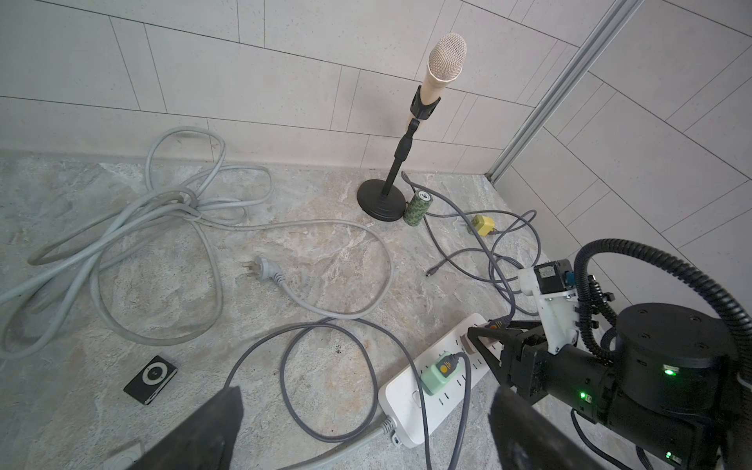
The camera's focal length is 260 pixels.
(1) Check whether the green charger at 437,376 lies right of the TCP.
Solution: yes
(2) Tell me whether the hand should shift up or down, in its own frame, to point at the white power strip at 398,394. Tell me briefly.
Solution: Go down.
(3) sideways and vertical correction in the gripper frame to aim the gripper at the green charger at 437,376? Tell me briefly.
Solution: Go 8.7 centimetres to the right and 18.4 centimetres down.
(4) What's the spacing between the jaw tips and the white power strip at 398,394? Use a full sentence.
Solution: Distance from the claw tips to the white power strip at 398,394 is estimated at 27.2 centimetres.
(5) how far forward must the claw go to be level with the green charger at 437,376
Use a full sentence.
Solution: Measured along the approach axis, the fingertips are short of the green charger at 437,376 by 15.3 centimetres.
